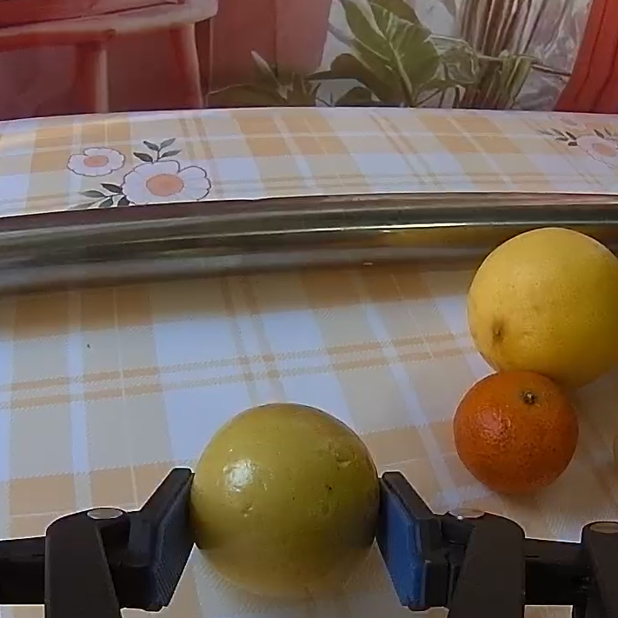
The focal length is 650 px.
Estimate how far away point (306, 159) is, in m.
0.307
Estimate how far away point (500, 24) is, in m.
0.613
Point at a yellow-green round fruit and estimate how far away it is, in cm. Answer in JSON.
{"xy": [282, 505], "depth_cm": 12.3}
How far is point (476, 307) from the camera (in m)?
0.204
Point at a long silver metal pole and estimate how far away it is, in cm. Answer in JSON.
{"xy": [262, 235], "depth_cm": 22.7}
